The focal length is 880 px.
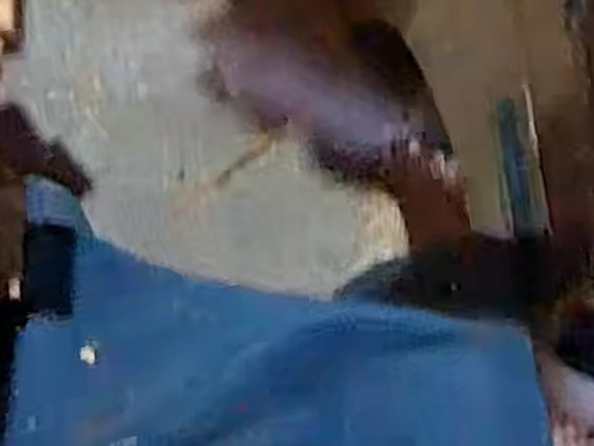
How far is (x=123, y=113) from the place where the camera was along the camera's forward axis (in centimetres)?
131.0

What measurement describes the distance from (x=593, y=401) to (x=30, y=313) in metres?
0.787

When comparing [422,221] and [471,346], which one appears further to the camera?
[422,221]

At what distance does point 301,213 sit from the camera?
4.338 ft

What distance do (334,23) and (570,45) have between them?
0.707 metres

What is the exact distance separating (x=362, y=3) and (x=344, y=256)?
1.266ft

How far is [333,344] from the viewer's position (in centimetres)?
74.3

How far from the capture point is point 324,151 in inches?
52.91

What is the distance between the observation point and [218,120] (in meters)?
1.331

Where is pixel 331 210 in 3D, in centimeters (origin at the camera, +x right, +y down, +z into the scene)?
(4.9, -2.0, 133.3)

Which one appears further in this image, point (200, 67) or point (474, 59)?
point (200, 67)

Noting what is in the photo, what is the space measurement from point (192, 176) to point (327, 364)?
630mm

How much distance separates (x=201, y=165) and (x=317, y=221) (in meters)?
0.191

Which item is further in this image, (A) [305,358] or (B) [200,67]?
(B) [200,67]

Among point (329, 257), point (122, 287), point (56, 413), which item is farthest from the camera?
point (329, 257)

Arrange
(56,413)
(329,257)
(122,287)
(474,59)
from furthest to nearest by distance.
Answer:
1. (329,257)
2. (474,59)
3. (122,287)
4. (56,413)

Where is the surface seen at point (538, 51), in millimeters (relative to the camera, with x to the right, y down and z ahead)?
(189, -138, 729)

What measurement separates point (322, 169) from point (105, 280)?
673 millimetres

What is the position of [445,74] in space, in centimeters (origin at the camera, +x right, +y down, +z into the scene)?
(14.9, -15.3, 92.5)

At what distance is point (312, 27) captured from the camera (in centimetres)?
135.3

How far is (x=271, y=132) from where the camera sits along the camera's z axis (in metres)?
1.342

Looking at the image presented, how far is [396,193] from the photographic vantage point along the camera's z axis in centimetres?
135.0

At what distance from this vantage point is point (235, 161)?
1328mm
